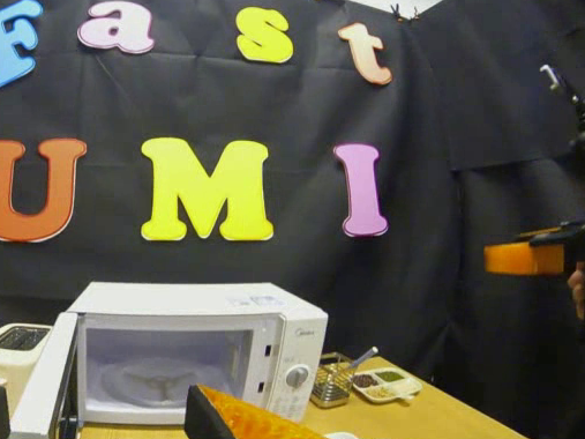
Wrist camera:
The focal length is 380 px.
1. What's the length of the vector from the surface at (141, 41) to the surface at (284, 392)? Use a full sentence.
From the surface at (141, 41) to the surface at (284, 392) it is 1003 millimeters.
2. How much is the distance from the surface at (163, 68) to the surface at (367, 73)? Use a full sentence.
The distance separating the surface at (163, 68) and the surface at (367, 73) is roughly 671 millimeters.
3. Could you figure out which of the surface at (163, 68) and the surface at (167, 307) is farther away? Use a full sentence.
For the surface at (163, 68) versus the surface at (167, 307), the deeper object is the surface at (163, 68).
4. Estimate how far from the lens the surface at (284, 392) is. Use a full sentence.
Measured from the camera, the surface at (284, 392) is 530 millimeters away.
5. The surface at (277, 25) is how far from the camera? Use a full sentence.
Looking through the camera, the surface at (277, 25) is about 1050 millimeters away.
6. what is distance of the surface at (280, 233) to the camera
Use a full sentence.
The picture puts the surface at (280, 233) at a depth of 957 millimeters.
